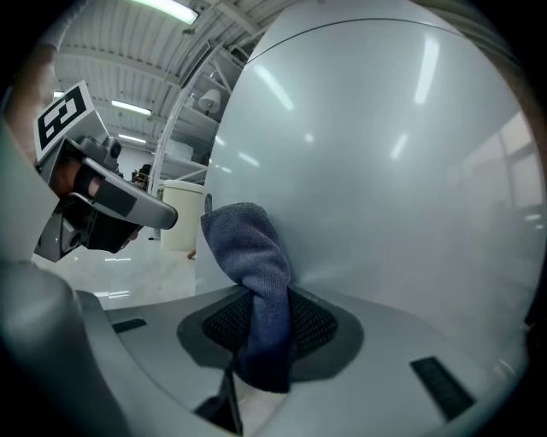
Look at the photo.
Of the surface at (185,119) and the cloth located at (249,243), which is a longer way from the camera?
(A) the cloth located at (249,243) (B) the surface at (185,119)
(B) the surface at (185,119)
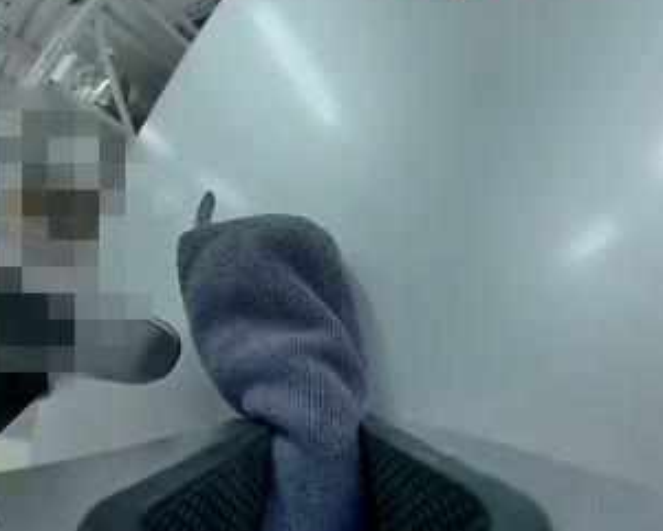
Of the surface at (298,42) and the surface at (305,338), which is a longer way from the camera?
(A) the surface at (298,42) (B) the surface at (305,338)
(A) the surface at (298,42)
